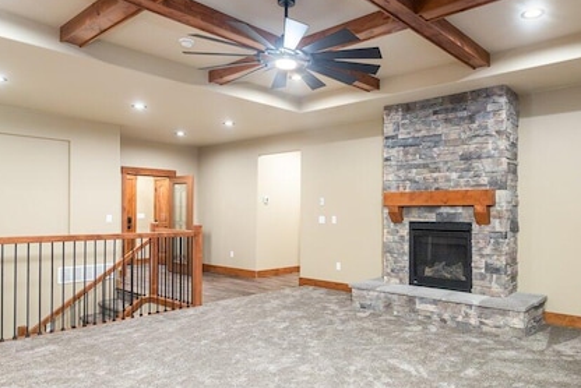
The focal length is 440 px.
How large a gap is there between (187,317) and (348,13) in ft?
11.8

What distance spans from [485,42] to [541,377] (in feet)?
9.70

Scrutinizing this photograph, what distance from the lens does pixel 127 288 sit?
24.8 ft

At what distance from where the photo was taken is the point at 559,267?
173 inches

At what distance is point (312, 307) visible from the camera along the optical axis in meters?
5.43

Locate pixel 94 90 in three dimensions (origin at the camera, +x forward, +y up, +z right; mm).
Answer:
(5286, 1153, -2152)

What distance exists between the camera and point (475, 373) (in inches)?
121

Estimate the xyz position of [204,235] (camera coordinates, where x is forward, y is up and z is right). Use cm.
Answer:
(926, -86, -171)

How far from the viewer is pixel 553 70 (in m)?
3.96

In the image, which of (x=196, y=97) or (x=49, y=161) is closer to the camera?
(x=196, y=97)

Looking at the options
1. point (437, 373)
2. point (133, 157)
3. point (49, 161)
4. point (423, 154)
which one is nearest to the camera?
point (437, 373)

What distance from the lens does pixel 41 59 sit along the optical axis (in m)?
4.29

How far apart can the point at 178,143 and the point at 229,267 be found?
2.67 m

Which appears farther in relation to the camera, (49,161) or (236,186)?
(236,186)

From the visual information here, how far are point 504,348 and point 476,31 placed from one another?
2812 millimetres

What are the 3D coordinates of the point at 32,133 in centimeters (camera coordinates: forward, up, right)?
(663, 83, -351)

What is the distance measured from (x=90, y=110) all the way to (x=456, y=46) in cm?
494

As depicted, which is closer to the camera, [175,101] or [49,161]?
[175,101]

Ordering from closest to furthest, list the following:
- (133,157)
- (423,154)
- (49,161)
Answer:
(423,154), (49,161), (133,157)

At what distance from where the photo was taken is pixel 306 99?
19.9ft

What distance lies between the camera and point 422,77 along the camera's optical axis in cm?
479

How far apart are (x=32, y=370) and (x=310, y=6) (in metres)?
3.46

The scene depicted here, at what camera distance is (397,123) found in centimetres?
553
